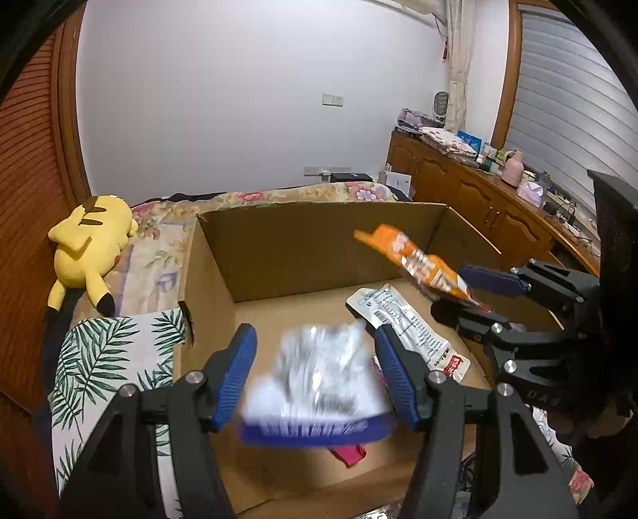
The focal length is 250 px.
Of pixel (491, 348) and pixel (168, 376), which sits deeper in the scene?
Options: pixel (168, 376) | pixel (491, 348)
pixel (168, 376)

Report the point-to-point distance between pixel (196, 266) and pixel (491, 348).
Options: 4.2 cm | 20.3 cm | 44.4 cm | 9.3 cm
20.3 cm

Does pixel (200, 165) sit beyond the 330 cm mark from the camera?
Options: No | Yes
No

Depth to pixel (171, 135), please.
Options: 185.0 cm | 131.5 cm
131.5 cm

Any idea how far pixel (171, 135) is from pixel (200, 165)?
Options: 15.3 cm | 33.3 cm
33.3 cm

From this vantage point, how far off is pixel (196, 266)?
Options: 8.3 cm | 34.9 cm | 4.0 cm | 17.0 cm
17.0 cm

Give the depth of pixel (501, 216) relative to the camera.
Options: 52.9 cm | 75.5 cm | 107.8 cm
107.8 cm

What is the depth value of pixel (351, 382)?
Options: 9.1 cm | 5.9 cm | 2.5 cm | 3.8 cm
9.1 cm

